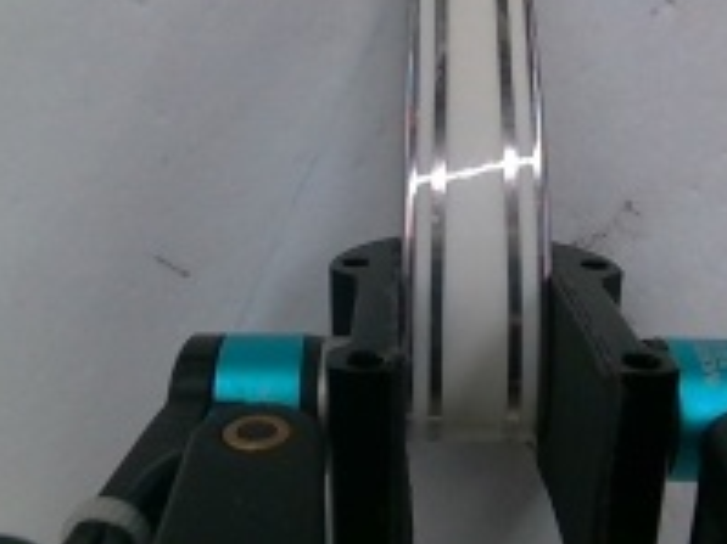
camera depth of the spot at x=480, y=312 (centimetres): 8
depth reading for the spot at x=593, y=345 (centimetres): 7
the spot at x=597, y=326 camera range (centimetres): 7
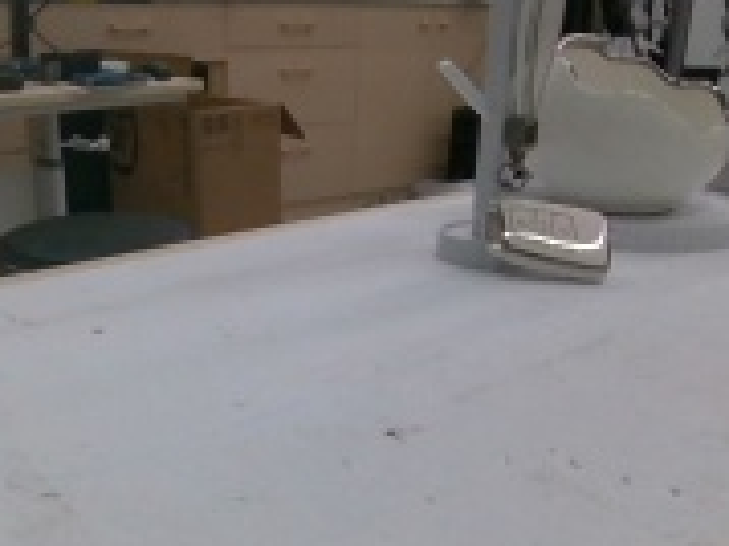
camera depth of the spot at x=132, y=539 (centimetres): 23
depth reading for the spot at x=254, y=380 (centimetres): 34
the spot at x=177, y=46 camera range (centimetres): 270
